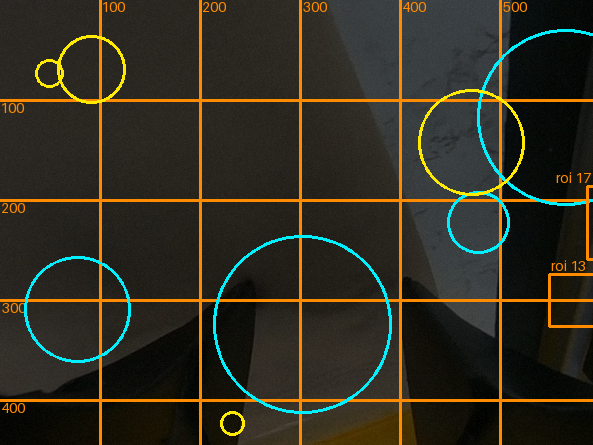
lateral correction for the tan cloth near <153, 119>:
left
